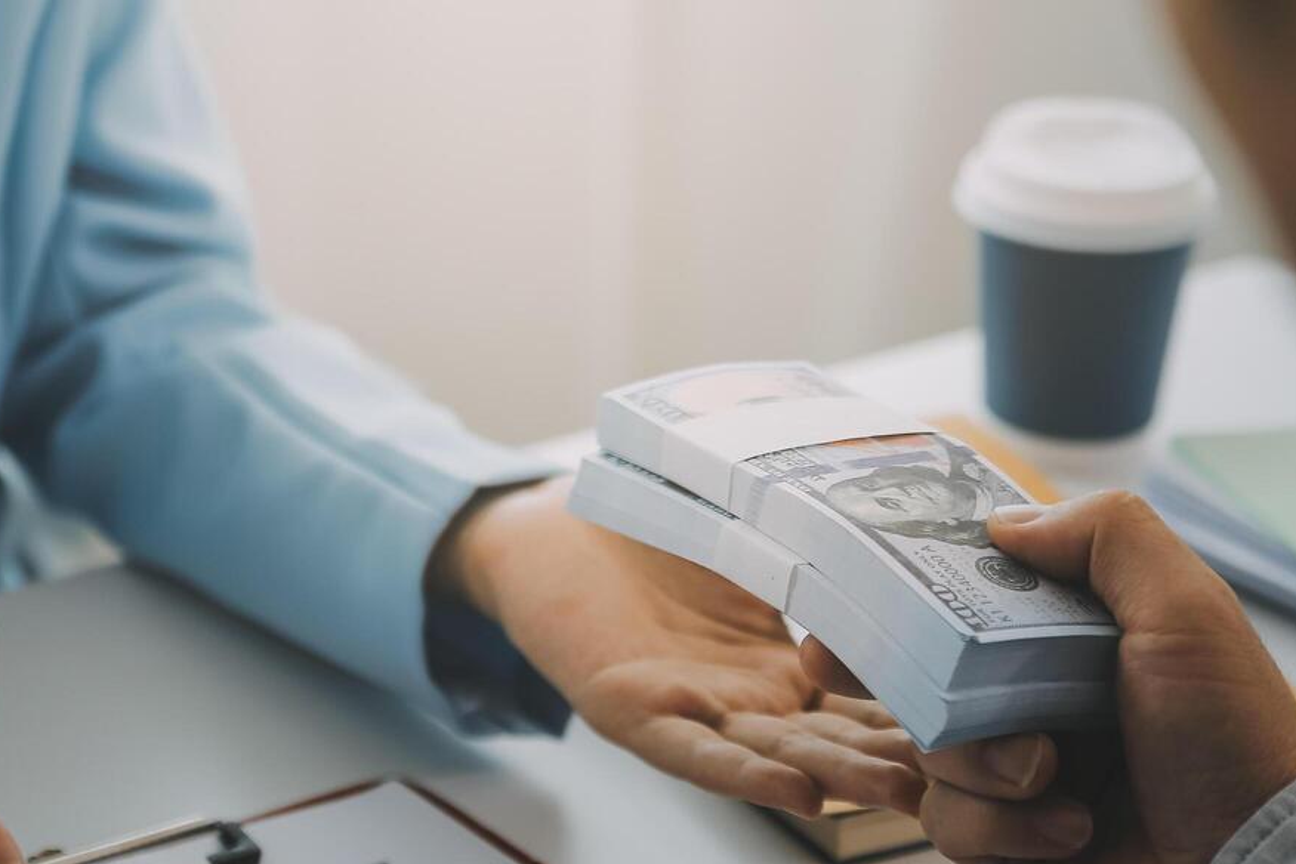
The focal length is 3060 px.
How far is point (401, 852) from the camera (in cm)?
75.2
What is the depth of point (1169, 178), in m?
0.92
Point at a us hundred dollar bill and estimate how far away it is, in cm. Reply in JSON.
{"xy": [861, 503], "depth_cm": 71.2}
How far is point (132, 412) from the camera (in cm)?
92.6
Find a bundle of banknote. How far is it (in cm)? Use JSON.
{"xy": [855, 542], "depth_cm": 69.2}
